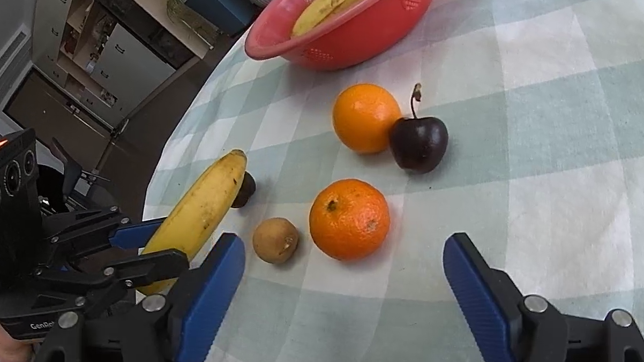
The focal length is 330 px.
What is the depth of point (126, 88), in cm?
371.9
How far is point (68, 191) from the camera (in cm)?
266.7
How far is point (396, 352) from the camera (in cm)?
11.6
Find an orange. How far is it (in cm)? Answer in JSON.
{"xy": [347, 220], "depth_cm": 14.0}
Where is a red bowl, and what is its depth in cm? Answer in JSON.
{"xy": [360, 32], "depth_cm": 20.6}
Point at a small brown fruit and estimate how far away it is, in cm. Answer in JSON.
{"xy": [274, 240], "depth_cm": 17.4}
